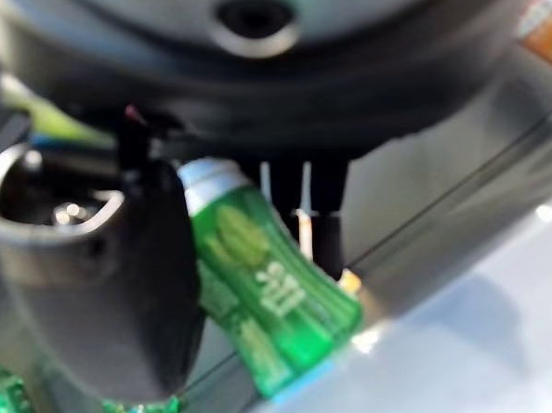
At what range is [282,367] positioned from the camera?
81 mm

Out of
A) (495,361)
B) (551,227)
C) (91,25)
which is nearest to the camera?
(91,25)

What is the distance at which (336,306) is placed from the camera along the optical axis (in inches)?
3.38

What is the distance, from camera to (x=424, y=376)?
7.3 cm

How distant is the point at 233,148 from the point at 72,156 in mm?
37

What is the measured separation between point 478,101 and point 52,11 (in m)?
0.36

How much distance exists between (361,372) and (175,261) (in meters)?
0.07

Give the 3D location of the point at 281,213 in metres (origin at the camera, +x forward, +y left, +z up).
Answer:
(0.135, -0.003, -0.004)

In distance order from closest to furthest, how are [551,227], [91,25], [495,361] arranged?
[91,25]
[495,361]
[551,227]

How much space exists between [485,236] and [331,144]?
11.7 centimetres

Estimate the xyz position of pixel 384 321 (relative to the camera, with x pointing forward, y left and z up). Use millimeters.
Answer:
(96, -38, -41)

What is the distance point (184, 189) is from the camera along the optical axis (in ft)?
0.21

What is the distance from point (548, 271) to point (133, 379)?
0.363ft

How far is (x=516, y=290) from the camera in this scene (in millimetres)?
76

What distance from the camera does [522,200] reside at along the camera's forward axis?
162 mm

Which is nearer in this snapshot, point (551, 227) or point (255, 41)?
point (255, 41)

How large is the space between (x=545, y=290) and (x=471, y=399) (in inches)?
1.38

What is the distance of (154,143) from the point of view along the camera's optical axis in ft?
0.21

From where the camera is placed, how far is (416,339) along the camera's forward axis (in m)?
0.08

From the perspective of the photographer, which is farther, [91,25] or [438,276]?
[438,276]

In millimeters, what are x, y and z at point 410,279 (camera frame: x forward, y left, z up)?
(146, -72, -39)

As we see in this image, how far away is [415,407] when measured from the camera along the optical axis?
68 millimetres

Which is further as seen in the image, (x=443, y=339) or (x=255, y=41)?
(x=443, y=339)
